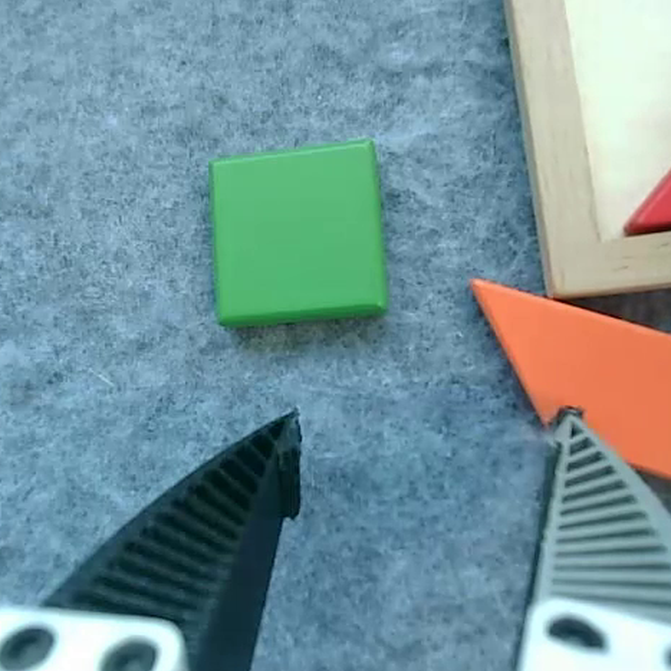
Which one's nearer, the orange parallelogram or the desk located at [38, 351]? Reply in plain English.

Between the orange parallelogram and the desk, the one closer to the camera is the orange parallelogram.

Would a 2 in slot accommodate the green square widthwise? Answer yes or no.

Yes

The orange parallelogram located at [645, 394] from the desk, distance? I need it in inches. Reply in plain English.

A string stretched from the orange parallelogram to the desk would measure 4.9 in.

What is the depth value of the green square? I need it in inches. Reply in plain English.

From where the picture was taken, the green square is about 5.1 in away.

